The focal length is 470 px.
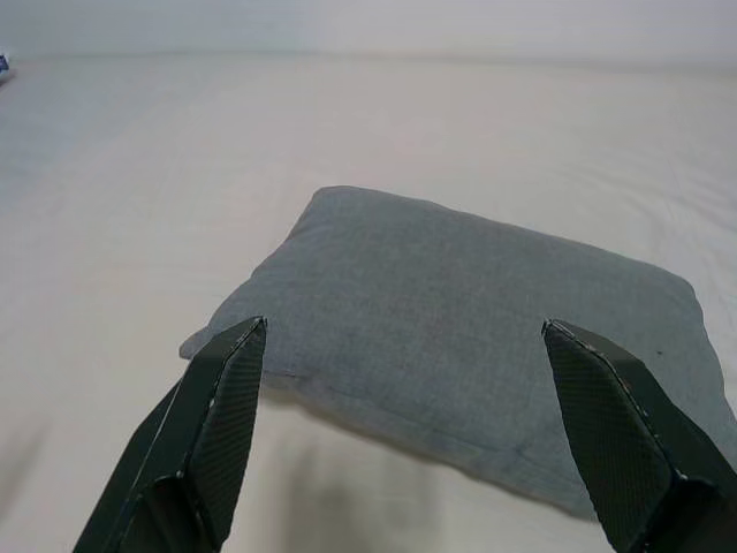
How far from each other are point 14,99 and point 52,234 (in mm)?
446

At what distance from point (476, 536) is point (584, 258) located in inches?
8.89

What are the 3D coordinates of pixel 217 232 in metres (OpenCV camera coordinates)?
(-0.173, -0.043, 0.530)

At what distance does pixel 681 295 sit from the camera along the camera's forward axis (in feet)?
1.251

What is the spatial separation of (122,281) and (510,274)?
1.272 ft

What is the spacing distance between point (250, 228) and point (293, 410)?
237 mm

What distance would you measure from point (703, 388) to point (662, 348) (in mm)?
34

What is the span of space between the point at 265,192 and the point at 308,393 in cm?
35.3

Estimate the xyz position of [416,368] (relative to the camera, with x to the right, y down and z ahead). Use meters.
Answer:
(0.029, 0.059, 0.282)

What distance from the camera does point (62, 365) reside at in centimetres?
41.7

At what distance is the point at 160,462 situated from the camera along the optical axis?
0.067 metres

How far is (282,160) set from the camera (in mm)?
640

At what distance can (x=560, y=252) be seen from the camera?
371 mm

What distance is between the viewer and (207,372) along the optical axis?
8.2 cm

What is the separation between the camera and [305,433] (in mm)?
370

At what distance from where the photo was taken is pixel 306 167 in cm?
62.8

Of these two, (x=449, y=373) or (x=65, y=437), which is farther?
(x=65, y=437)

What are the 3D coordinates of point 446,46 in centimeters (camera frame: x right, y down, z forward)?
(14.4, -41.2, 85.5)

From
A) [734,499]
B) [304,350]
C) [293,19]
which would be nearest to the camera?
[734,499]

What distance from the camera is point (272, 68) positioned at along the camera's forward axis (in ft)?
2.721

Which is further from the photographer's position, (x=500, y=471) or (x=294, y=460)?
(x=294, y=460)

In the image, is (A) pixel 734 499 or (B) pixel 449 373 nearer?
(A) pixel 734 499

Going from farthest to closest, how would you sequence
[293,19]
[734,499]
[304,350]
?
[293,19]
[304,350]
[734,499]
